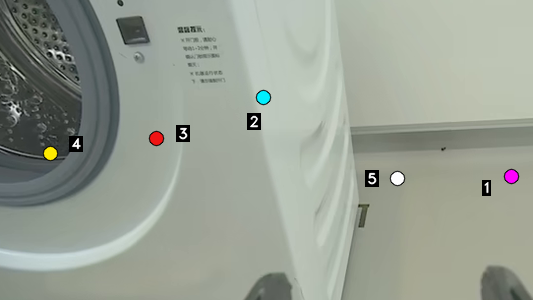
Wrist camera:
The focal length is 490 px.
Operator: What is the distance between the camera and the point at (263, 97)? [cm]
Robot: 44.4 cm
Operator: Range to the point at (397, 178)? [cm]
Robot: 102.9 cm
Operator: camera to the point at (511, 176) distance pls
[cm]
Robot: 93.7 cm
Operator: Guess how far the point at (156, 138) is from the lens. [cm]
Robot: 49.0 cm
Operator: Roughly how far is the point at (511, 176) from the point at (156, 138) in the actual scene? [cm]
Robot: 74.5 cm
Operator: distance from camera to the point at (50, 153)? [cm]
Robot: 59.3 cm
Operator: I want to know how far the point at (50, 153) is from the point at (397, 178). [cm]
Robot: 66.6 cm
